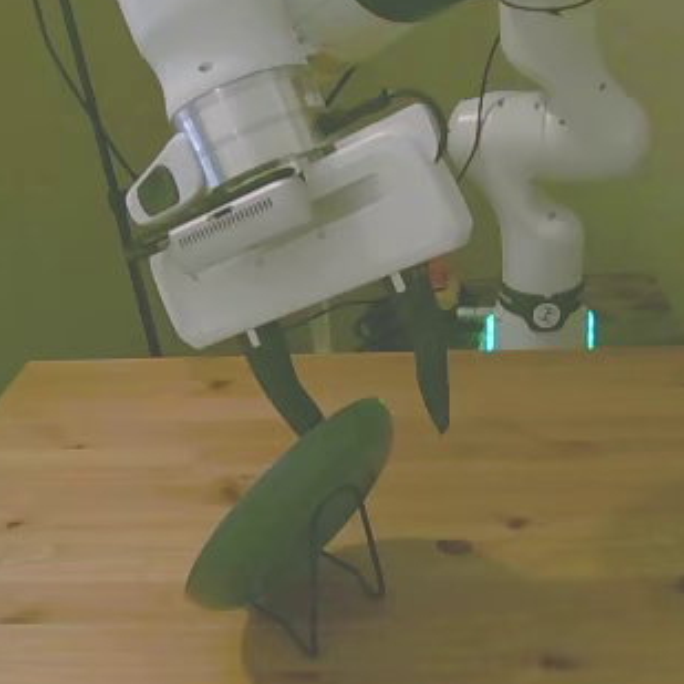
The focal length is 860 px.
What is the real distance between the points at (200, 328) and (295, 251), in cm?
8.7
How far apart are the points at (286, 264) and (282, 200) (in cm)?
3.7
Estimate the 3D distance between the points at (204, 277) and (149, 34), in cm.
13.7
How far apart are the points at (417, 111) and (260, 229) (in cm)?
11.4
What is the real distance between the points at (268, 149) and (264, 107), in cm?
2.2
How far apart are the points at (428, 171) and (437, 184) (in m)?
0.008
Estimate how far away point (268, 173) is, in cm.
47.7
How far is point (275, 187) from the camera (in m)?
0.477
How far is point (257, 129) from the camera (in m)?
0.459
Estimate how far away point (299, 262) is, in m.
0.498
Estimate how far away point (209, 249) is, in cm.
51.9
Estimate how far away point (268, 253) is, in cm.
50.3
